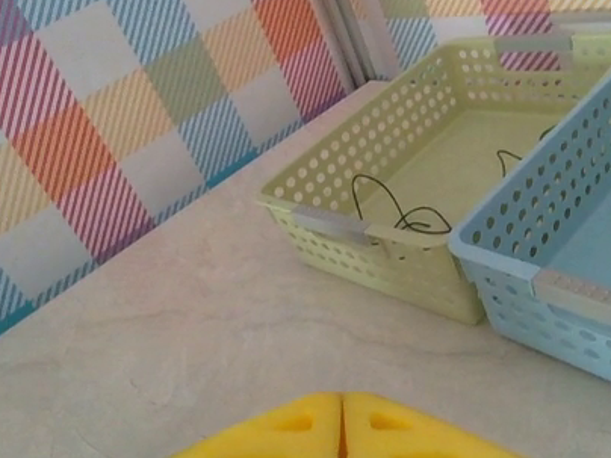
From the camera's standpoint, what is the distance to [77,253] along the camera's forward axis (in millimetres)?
743

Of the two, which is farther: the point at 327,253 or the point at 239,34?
the point at 239,34

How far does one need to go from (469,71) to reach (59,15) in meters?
0.455

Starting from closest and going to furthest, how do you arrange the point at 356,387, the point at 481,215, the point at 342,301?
1. the point at 481,215
2. the point at 356,387
3. the point at 342,301

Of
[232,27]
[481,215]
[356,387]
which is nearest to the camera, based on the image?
[481,215]

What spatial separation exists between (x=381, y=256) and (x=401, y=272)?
0.058 feet

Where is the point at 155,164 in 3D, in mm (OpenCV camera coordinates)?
(-192, -84, 767)

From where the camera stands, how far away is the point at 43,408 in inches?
20.44

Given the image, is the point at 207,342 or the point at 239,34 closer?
the point at 207,342

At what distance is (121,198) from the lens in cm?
75.5

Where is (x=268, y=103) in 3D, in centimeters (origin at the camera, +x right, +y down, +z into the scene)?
(-5.2, -17.8, 83.6)

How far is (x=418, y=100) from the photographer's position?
0.596 metres

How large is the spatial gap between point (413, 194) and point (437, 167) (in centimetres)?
4.4

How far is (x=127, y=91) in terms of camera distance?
723mm

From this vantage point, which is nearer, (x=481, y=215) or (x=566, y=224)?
(x=481, y=215)

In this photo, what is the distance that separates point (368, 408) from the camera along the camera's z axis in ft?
0.277

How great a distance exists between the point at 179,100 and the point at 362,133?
0.999ft

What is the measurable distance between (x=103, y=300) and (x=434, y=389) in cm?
39.0

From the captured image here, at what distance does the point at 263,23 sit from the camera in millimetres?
799

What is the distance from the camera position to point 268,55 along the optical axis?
816 mm

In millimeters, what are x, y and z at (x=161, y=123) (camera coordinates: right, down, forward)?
(-183, -135, 757)

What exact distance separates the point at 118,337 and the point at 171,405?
5.07 inches

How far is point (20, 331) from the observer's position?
646mm
